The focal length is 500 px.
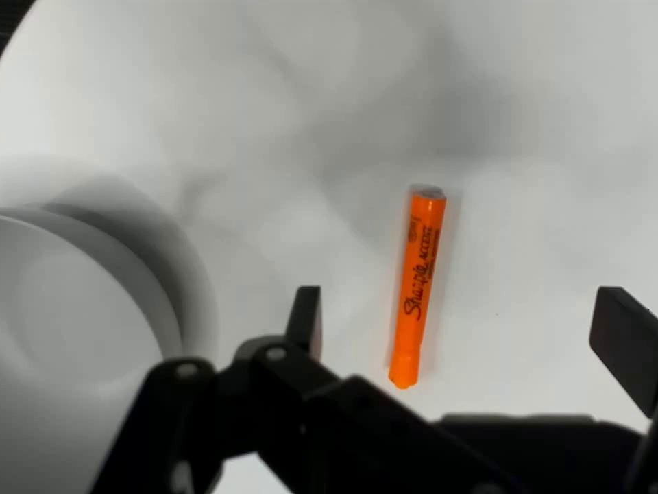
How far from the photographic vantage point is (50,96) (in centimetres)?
28.0

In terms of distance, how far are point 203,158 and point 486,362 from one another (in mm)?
208

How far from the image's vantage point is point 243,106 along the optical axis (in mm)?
274

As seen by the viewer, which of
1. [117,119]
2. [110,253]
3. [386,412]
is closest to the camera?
[386,412]

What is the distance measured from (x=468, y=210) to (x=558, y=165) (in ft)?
0.176

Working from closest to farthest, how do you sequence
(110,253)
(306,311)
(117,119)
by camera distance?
(306,311) → (110,253) → (117,119)

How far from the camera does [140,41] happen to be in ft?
0.876

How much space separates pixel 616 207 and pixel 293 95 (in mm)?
187

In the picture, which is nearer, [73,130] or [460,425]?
[460,425]

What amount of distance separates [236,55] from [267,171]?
0.062 meters

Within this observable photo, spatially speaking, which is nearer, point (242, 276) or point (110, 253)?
point (110, 253)

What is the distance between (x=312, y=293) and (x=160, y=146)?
177 mm

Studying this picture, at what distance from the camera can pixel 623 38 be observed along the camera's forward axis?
242 mm

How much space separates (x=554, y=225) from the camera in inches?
10.86

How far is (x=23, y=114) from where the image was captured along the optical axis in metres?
0.284

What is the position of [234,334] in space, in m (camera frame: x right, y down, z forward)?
(-0.060, 0.055, 0.323)

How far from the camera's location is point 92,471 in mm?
305

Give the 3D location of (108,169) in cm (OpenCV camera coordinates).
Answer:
(-12.4, -4.4, 29.4)

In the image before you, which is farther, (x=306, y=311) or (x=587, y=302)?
(x=587, y=302)

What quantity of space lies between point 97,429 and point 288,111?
22.6 cm

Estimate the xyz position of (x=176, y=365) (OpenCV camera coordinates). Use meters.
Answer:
(-0.032, 0.025, 0.109)

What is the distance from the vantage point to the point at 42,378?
1.031 feet

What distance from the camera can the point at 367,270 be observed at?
0.299 m
